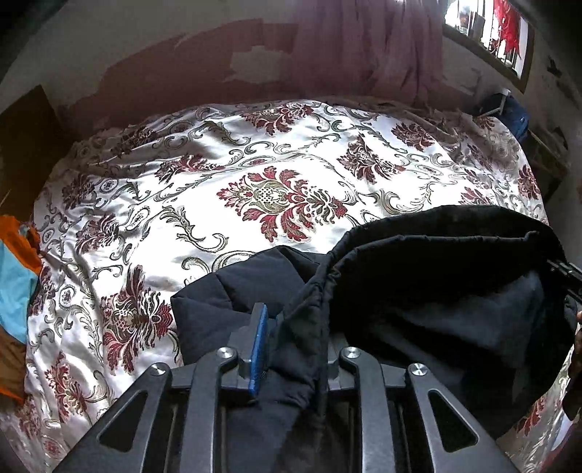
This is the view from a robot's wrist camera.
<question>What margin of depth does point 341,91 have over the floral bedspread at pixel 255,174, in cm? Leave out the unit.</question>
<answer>37.0</answer>
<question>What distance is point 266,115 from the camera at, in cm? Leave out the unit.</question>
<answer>51.8</answer>
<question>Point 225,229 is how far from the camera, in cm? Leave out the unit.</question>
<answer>28.6</answer>
